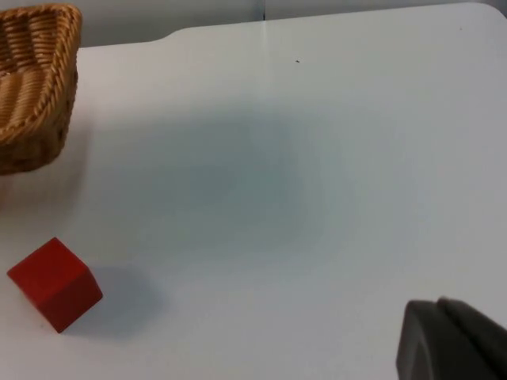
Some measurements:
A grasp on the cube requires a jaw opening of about 7 cm.
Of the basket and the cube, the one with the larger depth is the basket.
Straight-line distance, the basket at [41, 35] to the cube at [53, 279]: 28 cm.
